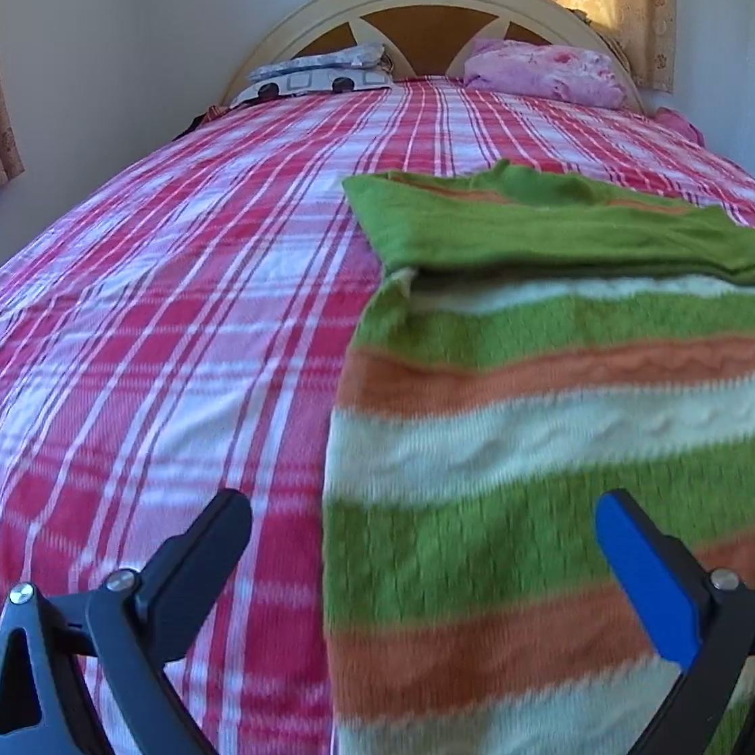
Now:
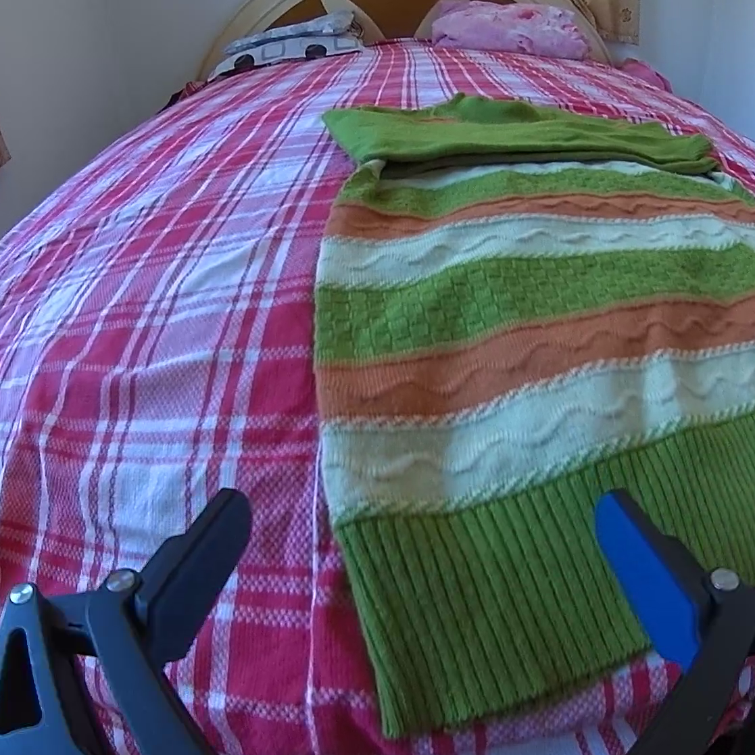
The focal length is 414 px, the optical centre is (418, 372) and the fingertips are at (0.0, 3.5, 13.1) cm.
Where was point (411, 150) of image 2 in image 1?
[452, 256]
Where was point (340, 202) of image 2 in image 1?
[359, 345]
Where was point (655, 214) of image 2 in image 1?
[743, 371]
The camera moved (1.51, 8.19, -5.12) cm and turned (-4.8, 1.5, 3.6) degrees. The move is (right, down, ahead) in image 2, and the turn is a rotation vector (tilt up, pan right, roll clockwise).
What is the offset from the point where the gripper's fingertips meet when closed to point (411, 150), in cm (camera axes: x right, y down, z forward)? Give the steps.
In image 1: (452, 256)
Lens distortion: too large to triangulate
Depth by eye ~ 29.1 cm
Right of the camera ~ -0.5 cm
Down from the camera ~ -17.4 cm
From the fingertips = (right, down, depth) - fingertips = (-0.5, -17.4, 29.1) - (0.0, 3.5, 13.1) = (-0.5, -20.9, 16.0) cm
Is that point where the fingertips would close? no
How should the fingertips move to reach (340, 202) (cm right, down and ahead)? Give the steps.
In image 1: (359, 345)
Lens distortion: too large to triangulate
Depth by eye ~ 24.5 cm
Right of the camera ~ -5.0 cm
Down from the camera ~ -10.9 cm
From the fingertips = (right, down, depth) - fingertips = (-5.0, -10.9, 24.5) - (0.0, 3.5, 13.1) = (-5.0, -14.4, 11.4) cm
Is that point where the fingertips would close? no
